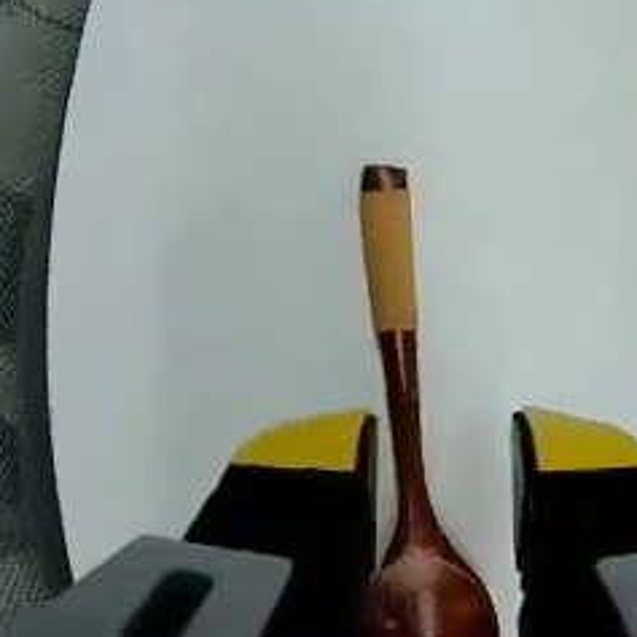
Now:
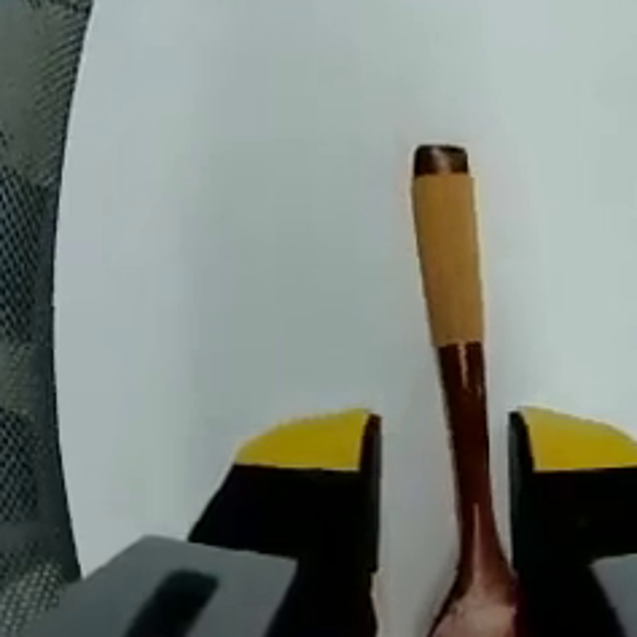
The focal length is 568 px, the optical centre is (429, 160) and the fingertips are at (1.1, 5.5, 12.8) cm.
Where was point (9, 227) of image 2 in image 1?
out of view
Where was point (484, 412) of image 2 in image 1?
[418, 401]
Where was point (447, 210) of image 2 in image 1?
[389, 223]
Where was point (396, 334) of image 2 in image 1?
[343, 333]
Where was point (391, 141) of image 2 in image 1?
[342, 166]
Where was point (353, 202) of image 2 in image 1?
[308, 217]
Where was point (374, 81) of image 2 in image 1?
[329, 111]
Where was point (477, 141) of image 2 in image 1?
[415, 162]
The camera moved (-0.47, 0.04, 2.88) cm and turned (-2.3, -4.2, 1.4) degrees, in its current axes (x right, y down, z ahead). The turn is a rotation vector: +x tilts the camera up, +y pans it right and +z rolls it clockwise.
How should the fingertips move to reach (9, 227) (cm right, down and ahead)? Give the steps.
Match in image 1: out of view, so can't triangulate
Depth: about 17.3 cm
Right of the camera: about -16.1 cm
Down from the camera: about 2.6 cm
From the fingertips = (right, down, depth) - fingertips = (-16.1, 2.6, 17.3) - (1.1, 5.5, 12.8) = (-17.2, -2.9, 4.5) cm
Would closing now pinch that exact spot? no
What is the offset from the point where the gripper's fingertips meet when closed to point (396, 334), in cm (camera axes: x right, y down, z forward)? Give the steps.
Match in image 1: (343, 333)
Lens distortion: small
Without the rotation = (343, 333) rotated by (2.3, 4.2, -1.4) degrees = (390, 309)
Shift in y = 309 - 334 = -25 px
Pixels from centre = 309 - 160 = 149 px
Depth = (focal length * move down - pixels from centre * move ahead) / shift = (568 * 0.04 - 149 * 2.88) / (-25) = (22.72 - 429.12) / (-25) = -406.4 / (-25) = 16.3 cm
Right of the camera: about -1.0 cm
Down from the camera: about 5.1 cm
From the fingertips = (right, down, depth) - fingertips = (-1.0, 5.1, 16.3) - (1.1, 5.5, 12.8) = (-2.1, -0.4, 3.5) cm
Would closing now pinch that exact spot? no
